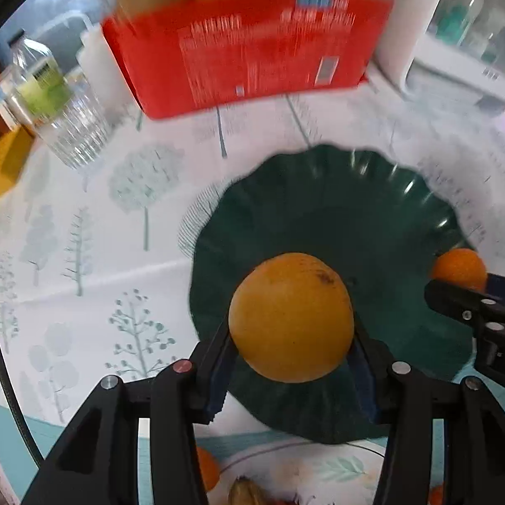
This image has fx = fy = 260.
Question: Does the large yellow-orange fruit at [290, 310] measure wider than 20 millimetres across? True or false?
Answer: True

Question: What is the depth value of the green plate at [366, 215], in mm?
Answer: 214 millimetres

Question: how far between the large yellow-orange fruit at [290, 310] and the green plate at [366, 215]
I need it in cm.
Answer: 15.6 centimetres

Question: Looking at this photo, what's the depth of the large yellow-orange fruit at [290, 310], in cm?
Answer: 8.3 centimetres

